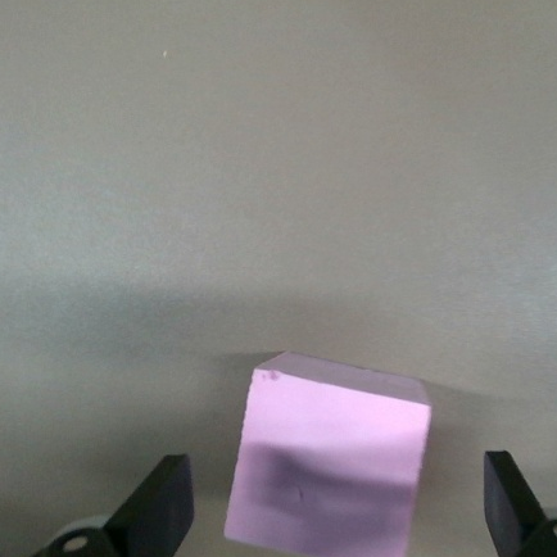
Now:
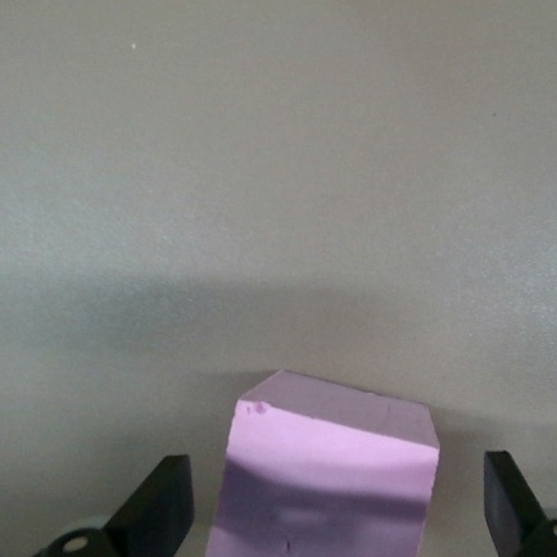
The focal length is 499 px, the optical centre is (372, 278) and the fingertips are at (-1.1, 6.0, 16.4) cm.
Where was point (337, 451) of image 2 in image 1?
[341, 411]
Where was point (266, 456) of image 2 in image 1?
[280, 417]
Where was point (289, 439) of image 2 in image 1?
[299, 402]
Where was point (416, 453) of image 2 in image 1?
[409, 410]
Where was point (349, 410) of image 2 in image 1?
[351, 379]
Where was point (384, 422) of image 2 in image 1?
[381, 388]
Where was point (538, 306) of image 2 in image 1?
[523, 294]
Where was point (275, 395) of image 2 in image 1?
[286, 367]
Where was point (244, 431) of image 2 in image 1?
[260, 396]
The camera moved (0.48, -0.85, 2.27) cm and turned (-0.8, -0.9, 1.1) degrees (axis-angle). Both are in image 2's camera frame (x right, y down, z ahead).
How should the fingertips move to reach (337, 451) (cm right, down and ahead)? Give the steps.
Match in image 1: (341, 411)
Lens distortion: small
Corrected for the turn = (341, 411) rotated by (0.8, 0.9, -1.1) degrees = (351, 404)
Disparity in y = 404 - 451 = -47 px
Pixels from centre = 404 - 278 = 126 px
Depth = (focal length · move down - pixels from centre · move ahead) / disparity = (499 · (-0.85) - 126 · 2.27) / (-47) = (-424.15 - 286.02) / (-47) = -710.17 / (-47) = 15.1 cm
Right of the camera = (x - centre x) · depth / focal length = (337 - 372) · 15.1 / 499 = -1.1 cm
Down from the camera = (y - centre y) · depth / focal length = (451 - 278) · 15.1 / 499 = 5.2 cm
From the fingertips = (right, down, depth) - fingertips = (-1.1, 5.2, 15.1) - (-1.1, 6.0, 16.4) = (0.0, -0.8, -1.3) cm
Between the fingers? yes
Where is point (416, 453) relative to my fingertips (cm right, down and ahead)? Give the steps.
Match in image 1: (409, 410)
Lens distortion: small
Corrected for the turn = (409, 410) rotated by (0.8, 0.9, -1.1) degrees = (419, 402)
Disparity in y = 402 - 453 = -51 px
Pixels from centre = 402 - 278 = 124 px
Depth = (focal length · move down - pixels from centre · move ahead) / disparity = (499 · (-0.85) - 124 · 2.27) / (-51) = (-424.15 - 281.48) / (-51) = -705.63 / (-51) = 13.8 cm
Right of the camera = (x - centre x) · depth / focal length = (416 - 372) · 13.8 / 499 = 1.2 cm
Down from the camera = (y - centre y) · depth / focal length = (453 - 278) · 13.8 / 499 = 4.8 cm
From the fingertips = (right, down, depth) - fingertips = (1.2, 4.8, 13.8) - (-1.1, 6.0, 16.4) = (2.3, -1.2, -2.6) cm
Between the fingers? maybe
